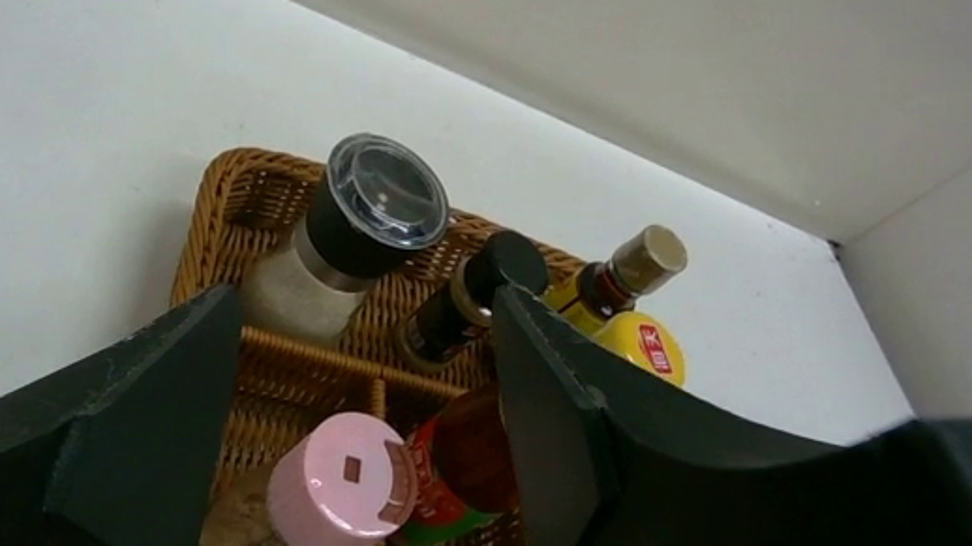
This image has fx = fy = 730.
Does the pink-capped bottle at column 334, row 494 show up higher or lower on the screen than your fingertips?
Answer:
lower
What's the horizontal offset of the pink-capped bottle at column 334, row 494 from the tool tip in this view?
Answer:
left: 1.3 cm
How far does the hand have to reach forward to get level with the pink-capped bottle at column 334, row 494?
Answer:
approx. 0.6 cm
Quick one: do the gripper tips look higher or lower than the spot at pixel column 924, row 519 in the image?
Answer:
higher
